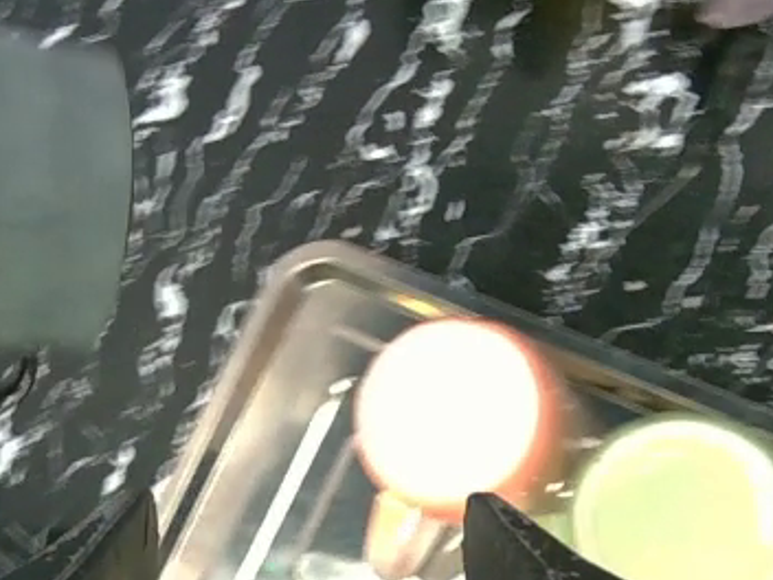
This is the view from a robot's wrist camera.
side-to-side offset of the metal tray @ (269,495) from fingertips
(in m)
Approximately 0.024 m left.
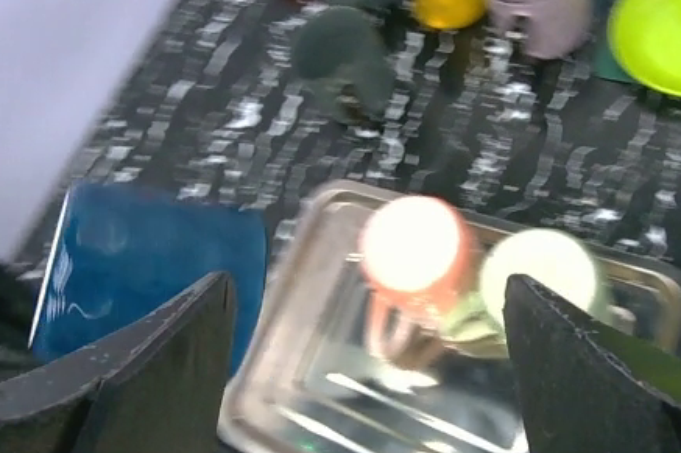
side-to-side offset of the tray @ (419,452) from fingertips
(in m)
Approximately 0.036 m right.
